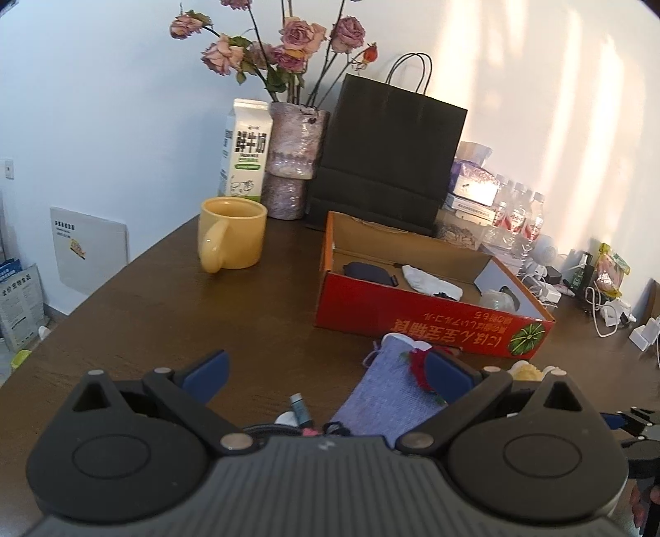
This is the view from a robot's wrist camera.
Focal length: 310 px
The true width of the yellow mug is 9.6cm.
